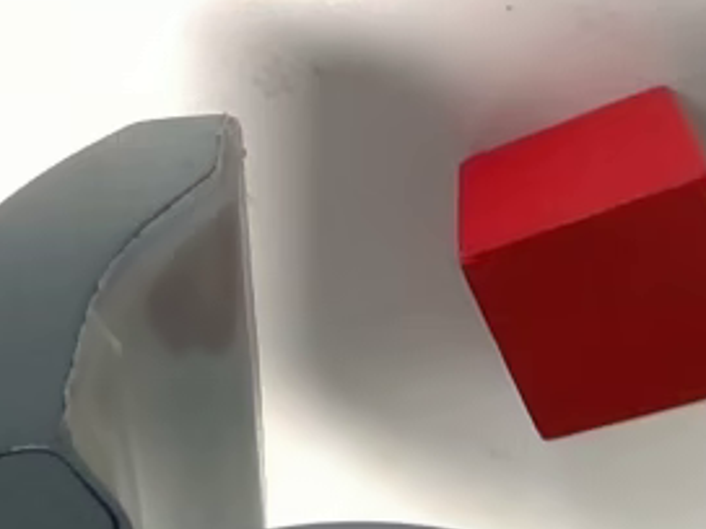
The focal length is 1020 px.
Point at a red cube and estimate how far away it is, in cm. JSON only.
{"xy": [603, 263], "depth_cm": 15.9}
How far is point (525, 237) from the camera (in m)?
0.160
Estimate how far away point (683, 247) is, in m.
0.155
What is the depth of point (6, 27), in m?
0.202
